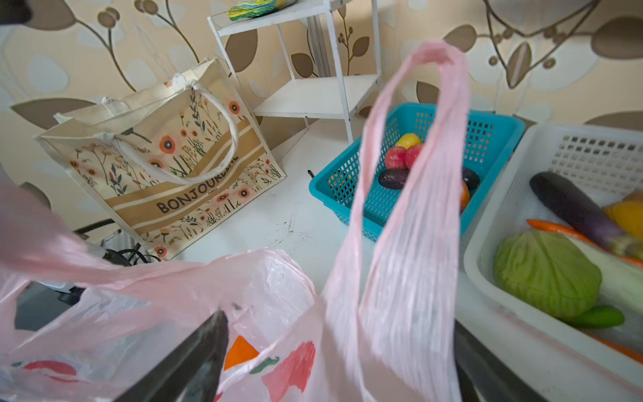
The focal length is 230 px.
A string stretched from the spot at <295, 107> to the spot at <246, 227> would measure 11.8 inches.
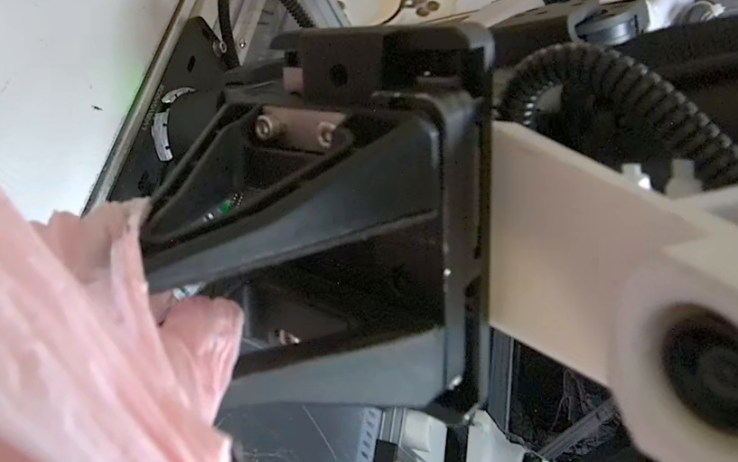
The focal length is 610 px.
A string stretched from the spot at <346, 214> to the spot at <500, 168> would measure 1.9 inches.
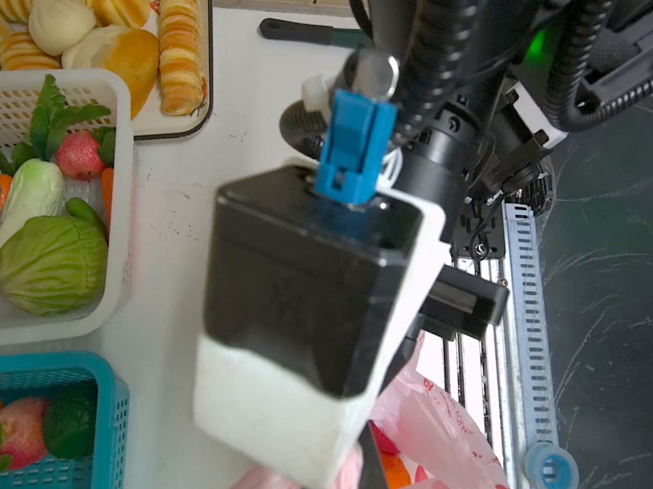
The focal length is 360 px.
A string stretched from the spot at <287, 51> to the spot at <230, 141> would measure 6.2 inches.
